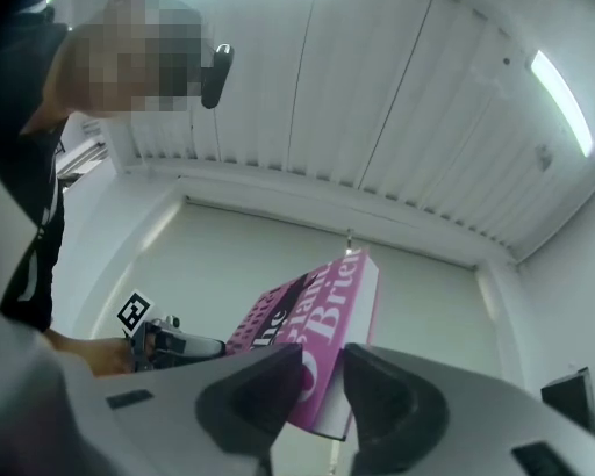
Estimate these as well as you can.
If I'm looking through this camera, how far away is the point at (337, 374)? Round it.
Roughly 0.09m
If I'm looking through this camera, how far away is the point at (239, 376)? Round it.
Roughly 0.06m
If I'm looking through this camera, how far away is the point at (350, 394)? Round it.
Roughly 0.08m
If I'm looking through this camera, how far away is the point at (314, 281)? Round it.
Roughly 0.17m
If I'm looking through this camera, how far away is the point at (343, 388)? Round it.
Roughly 0.08m
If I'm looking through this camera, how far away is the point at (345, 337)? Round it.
Roughly 0.10m
